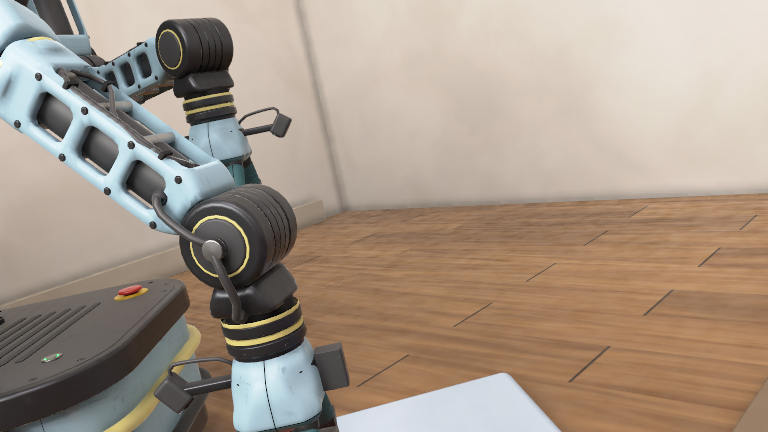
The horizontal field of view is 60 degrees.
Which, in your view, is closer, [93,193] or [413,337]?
[413,337]

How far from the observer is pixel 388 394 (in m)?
1.034

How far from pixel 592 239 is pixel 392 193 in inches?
45.85

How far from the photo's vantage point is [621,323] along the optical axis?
1116mm

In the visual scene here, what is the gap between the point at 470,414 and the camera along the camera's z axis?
861mm

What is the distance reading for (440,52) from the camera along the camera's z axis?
235.2cm

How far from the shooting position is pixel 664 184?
1929 millimetres

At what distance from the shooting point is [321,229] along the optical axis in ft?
8.549

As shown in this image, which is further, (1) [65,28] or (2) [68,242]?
(2) [68,242]

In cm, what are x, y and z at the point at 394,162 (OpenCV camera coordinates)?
(4.2, -21.4, 265.1)

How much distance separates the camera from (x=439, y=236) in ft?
6.726

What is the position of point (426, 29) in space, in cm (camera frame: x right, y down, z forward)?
(15.2, -66.5, 236.7)

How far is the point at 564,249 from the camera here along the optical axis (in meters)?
1.623

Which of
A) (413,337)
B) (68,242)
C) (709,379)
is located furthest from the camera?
(68,242)

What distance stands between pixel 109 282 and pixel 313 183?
3.146 feet

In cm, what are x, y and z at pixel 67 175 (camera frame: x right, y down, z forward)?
(-100.9, -12.9, 211.6)

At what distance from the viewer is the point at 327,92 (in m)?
2.812

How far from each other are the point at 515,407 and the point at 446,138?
167.0 centimetres

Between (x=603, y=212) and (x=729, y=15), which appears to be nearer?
(x=729, y=15)

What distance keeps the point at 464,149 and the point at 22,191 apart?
1450mm

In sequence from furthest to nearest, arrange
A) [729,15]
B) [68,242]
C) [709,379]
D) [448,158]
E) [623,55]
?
[448,158]
[68,242]
[623,55]
[729,15]
[709,379]

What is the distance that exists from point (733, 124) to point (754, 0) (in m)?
0.313

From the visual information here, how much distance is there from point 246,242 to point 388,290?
116.2cm
